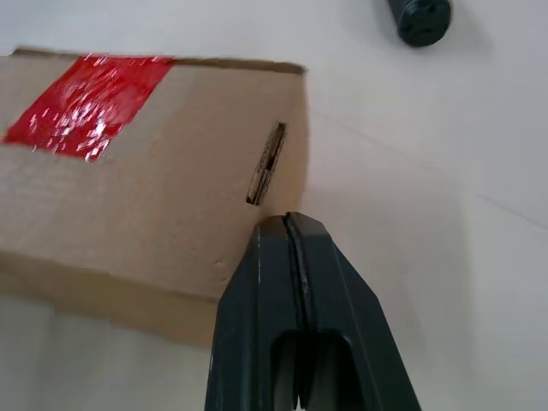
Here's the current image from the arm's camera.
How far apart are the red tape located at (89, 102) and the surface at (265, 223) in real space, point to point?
approx. 8.6 centimetres
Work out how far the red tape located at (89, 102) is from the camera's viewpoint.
approx. 12.2 centimetres
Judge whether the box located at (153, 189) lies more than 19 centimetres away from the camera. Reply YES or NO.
NO
